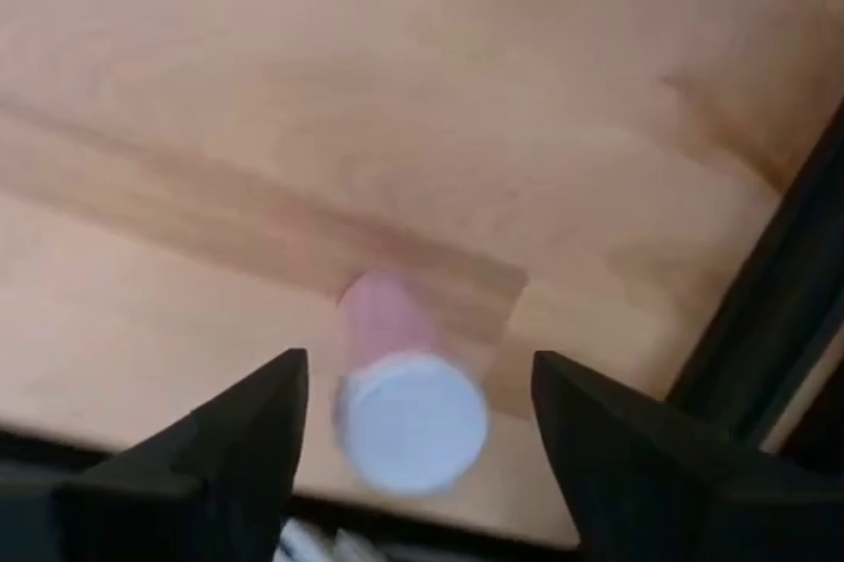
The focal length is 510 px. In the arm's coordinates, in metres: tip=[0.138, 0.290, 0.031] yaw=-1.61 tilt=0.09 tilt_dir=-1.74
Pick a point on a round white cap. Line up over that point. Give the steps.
Round white cap: pixel (409, 415)
Where the gripper would land: (429, 368)
Offset right in the image ≈ -0.006 m
Offset up in the image ≈ 0.001 m
Image right, in the arm's axes = (cos(yaw), sin(yaw)) = (cos(-1.61), sin(-1.61)) = (-0.039, -0.999)
Image up, in the arm's axes = (-sin(yaw), cos(yaw)) = (0.999, -0.039)
Move = offset right × image right + offset up × image up = -0.006 × (-0.039, -0.999) + 0.001 × (0.999, -0.039) = (0.001, 0.006) m
New position = tip + move = (0.138, 0.290) + (0.001, 0.006) = (0.139, 0.296) m
Distance to move = √(0.001² + 0.006²) = 0.006 m
Lined up before the move (within 0.02 m)? 0.006 < 0.02, so yes
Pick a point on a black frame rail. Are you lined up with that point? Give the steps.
Black frame rail: pixel (782, 313)
Where the gripper would land: (429, 368)
Offset right in the image ≈ 0.114 m
Offset up in the image ≈ -0.008 m (measured parallel to the ground, though from here the point appears above the landing spot)
Image right, in the arm's axes = (cos(yaw), sin(yaw)) = (cos(-1.61), sin(-1.61)) = (-0.039, -0.999)
Image up, in the arm's axes = (-sin(yaw), cos(yaw)) = (0.999, -0.039)
Move = offset right × image right + offset up × image up = 0.114 × (-0.039, -0.999) + (-0.008) × (0.999, -0.039) = (-0.012, -0.114) m
New position = tip + move = (0.138, 0.290) + (-0.012, -0.114) = (0.126, 0.176) m
Distance to move = √((-0.012)² + (-0.114)²) = 0.115 m
Lined up (within 0.02 m)? 0.115 ≥ 0.02, so no
